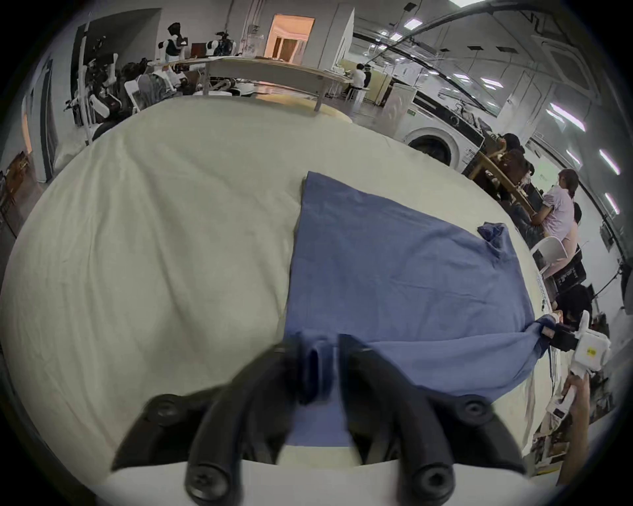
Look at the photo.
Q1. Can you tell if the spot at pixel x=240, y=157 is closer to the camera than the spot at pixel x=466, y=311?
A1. No

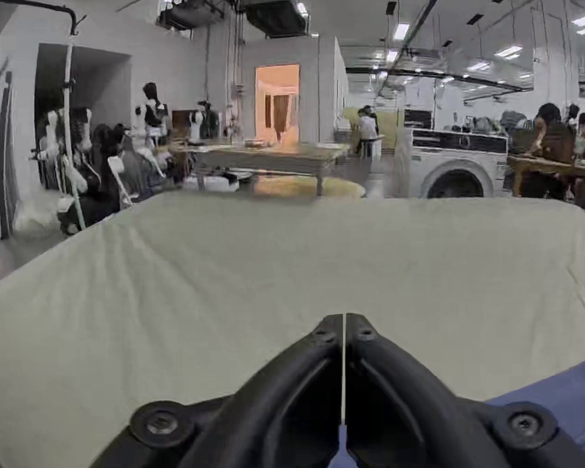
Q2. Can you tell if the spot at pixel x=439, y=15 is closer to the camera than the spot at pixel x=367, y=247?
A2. No

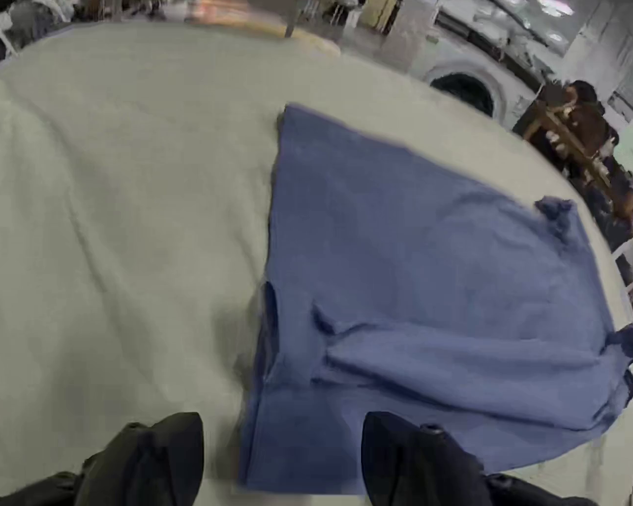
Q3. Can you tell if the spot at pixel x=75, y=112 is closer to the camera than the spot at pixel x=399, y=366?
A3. No

